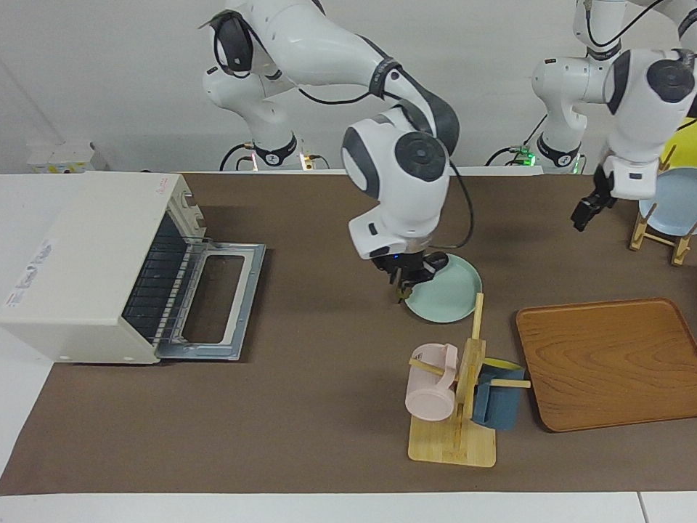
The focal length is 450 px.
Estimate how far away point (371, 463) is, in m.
0.811
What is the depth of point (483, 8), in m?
1.485
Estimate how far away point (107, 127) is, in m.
1.801
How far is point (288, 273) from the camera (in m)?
1.047
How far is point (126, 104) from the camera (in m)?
1.720
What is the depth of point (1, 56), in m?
1.542
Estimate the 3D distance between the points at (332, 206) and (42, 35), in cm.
123.1
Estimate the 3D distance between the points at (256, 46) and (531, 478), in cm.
90.2
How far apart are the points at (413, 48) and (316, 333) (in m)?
1.136
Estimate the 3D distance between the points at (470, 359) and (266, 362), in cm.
51.0
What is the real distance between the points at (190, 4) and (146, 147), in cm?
69.7
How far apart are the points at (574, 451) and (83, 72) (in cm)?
198.0
